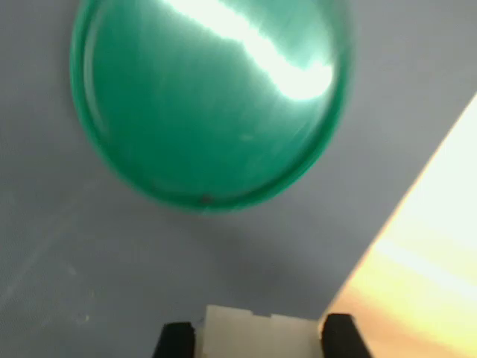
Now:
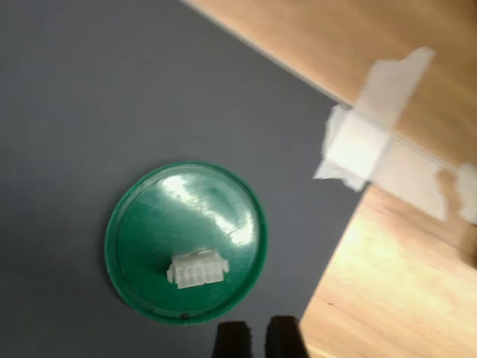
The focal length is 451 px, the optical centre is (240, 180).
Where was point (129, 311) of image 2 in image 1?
[127, 187]
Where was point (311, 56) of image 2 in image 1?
out of view
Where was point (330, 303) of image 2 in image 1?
[436, 196]
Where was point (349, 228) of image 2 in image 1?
out of view
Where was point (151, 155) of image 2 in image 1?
out of view
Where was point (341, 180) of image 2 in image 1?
out of view
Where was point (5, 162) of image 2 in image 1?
out of view
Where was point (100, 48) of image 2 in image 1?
out of view
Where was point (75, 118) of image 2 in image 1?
out of view
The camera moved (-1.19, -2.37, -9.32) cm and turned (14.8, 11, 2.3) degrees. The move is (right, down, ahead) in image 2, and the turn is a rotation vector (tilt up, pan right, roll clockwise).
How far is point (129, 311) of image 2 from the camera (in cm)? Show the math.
Same point in image 1: (127, 187)
Lens distortion: small
Without the rotation = (127, 187) rotated by (-14.8, -11, -2.3) degrees = (24, 319)
Parallax in x = 24 - 129 = -105 px
Pixels from centre = 24 - 240 = -216 px
Depth = (focal length * move right - pixels from centre * move ahead) / parallax = (451 * (-1.19) - (-216) * (-9.32)) / (-105) = (-536.69 - 2013.12) / (-105) = -2549.81 / (-105) = 24.3 cm
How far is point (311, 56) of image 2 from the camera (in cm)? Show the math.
Same point in image 1: out of view, so can't triangulate
Estimated depth ≈ 25.9 cm
